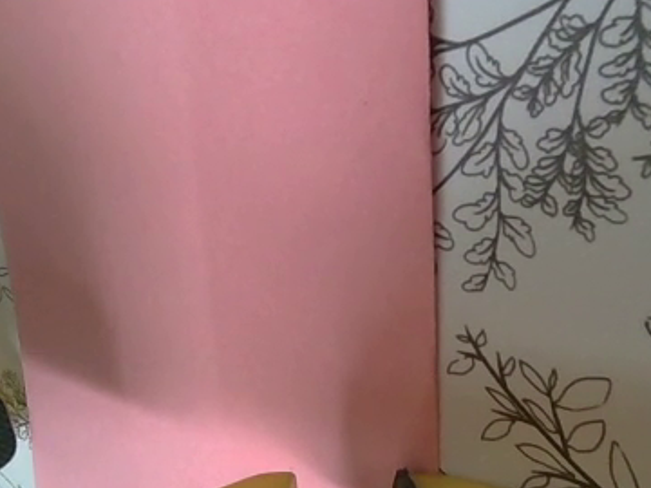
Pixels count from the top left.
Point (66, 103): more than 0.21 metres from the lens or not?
No

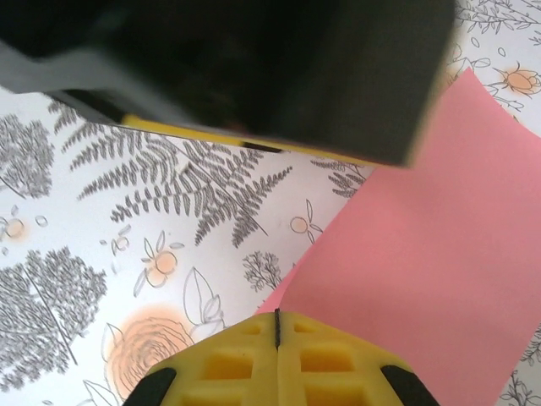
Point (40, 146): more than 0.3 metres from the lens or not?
No

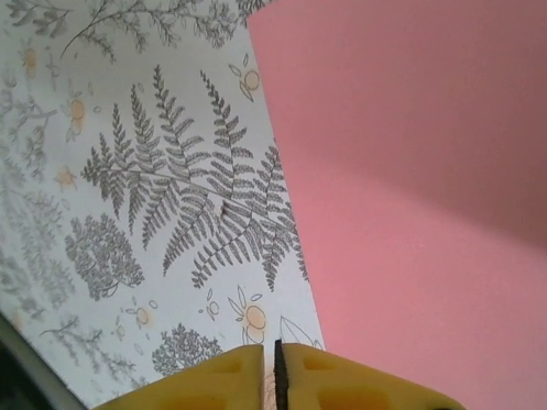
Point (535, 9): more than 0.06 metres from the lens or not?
Yes

